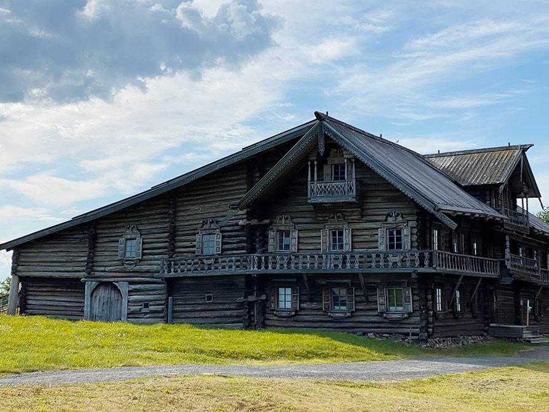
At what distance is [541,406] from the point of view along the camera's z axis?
17393 millimetres

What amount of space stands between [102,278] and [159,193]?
19.9 feet

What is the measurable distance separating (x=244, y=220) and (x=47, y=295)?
1379 cm

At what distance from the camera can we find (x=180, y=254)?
121 ft

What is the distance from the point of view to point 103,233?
39.2 metres

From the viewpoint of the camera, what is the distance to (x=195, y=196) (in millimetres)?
37273

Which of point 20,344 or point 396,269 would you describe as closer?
point 20,344

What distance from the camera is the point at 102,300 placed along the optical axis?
3862 cm

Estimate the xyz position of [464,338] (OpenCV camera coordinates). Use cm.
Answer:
(911, 636, 3358)

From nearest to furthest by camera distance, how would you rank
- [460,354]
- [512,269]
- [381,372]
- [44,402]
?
[44,402], [381,372], [460,354], [512,269]

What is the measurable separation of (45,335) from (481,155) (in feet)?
91.9

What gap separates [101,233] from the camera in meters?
39.3

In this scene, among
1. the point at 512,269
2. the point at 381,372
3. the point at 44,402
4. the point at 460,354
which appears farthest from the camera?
the point at 512,269

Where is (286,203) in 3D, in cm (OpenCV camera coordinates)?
(61, -12, 3449)

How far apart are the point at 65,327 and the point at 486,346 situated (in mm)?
19008

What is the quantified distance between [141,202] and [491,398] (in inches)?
973

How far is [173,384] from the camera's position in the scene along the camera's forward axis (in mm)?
15615

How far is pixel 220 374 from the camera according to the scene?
1826cm

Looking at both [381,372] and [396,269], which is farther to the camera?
[396,269]

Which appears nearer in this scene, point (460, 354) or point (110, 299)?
point (460, 354)

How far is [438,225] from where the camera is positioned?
107ft

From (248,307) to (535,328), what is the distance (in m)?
17.5

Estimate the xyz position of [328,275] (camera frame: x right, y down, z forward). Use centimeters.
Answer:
(251, 319, 3249)
